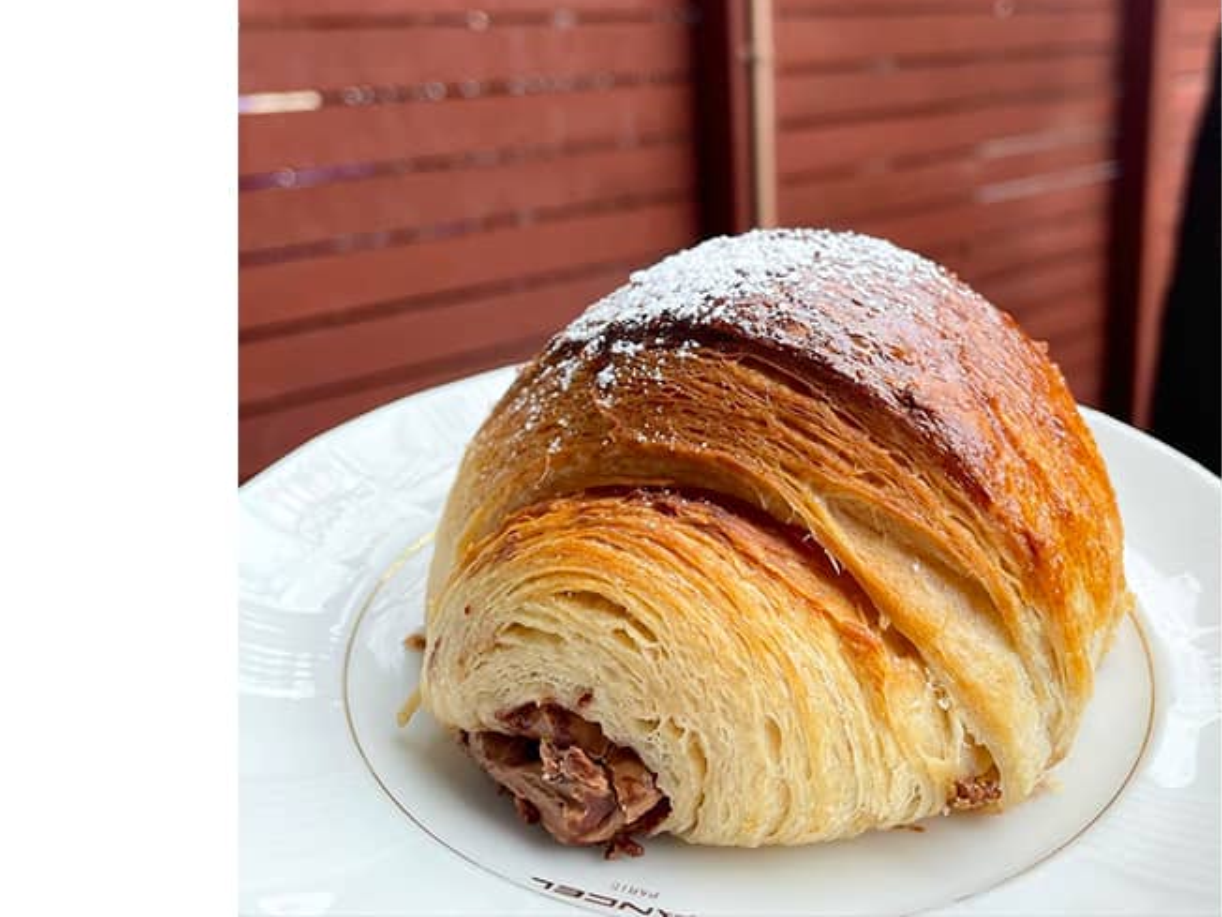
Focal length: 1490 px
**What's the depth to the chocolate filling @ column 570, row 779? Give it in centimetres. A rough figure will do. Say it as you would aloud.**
twenty-one centimetres

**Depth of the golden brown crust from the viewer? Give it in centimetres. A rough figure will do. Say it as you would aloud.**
twenty-two centimetres

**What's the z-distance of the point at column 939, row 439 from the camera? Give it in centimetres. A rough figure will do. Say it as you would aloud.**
twenty-two centimetres

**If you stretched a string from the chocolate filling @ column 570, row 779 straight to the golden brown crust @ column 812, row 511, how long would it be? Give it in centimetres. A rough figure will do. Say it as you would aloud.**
five centimetres

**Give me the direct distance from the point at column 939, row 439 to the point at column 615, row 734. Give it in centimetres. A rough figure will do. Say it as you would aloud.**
six centimetres

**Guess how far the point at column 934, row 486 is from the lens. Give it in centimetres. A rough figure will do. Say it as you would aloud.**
twenty-two centimetres

